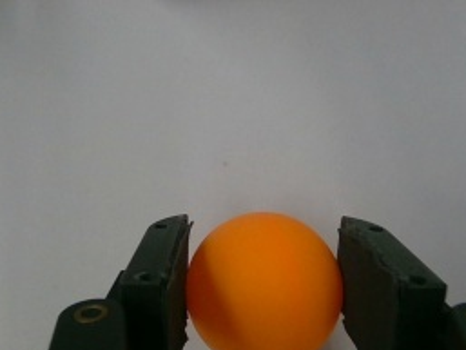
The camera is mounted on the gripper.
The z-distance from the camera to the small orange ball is 72 mm.
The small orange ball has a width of 31 mm.
